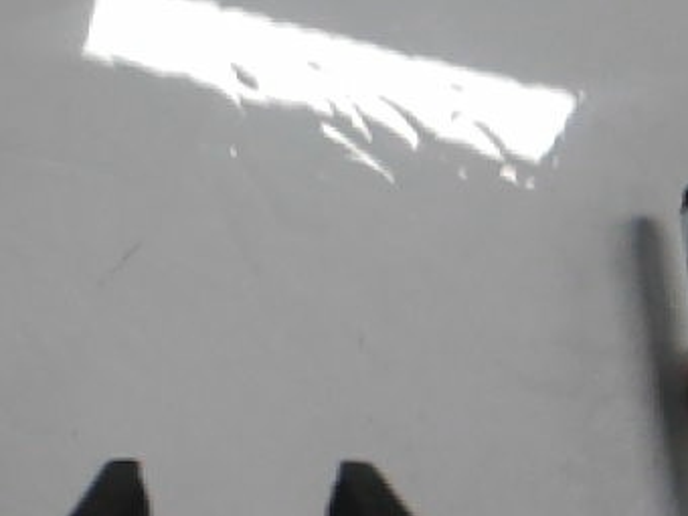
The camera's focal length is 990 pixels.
What's the distance from my viewpoint to the surface at x=320, y=61?
(A) 16.3 centimeters
(B) 51.6 centimeters
(C) 91.8 centimeters
(D) 29.0 centimeters

(D)

What's the 3D distance the surface at x=347, y=288 to the surface at x=514, y=3?
(A) 10.9 centimeters
(B) 16.2 centimeters

(A)

The surface at x=640, y=112 is how far from the camera?
(A) 59.2 centimeters
(B) 18.8 centimeters
(C) 33.4 centimeters

(C)

I need to know: is the surface at x=347, y=288 over 20 centimeters from the camera?
(A) No
(B) Yes

(B)

Is it the surface at x=65, y=260 or the surface at x=514, y=3 that's closer to the camera?
(A) the surface at x=65, y=260
(B) the surface at x=514, y=3

(A)

